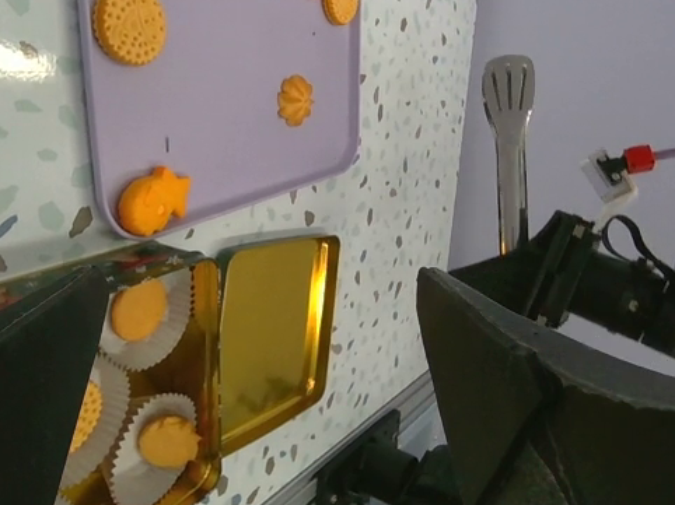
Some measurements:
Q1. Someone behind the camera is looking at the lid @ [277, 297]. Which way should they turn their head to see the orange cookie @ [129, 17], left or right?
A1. Left.

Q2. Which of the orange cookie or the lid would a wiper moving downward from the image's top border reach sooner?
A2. The orange cookie.

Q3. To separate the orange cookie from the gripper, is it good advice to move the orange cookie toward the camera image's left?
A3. Yes.

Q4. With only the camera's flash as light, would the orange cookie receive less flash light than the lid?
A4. No.

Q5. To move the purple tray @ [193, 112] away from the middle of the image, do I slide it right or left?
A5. Left.

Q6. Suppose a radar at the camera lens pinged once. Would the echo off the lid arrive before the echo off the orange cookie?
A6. No.

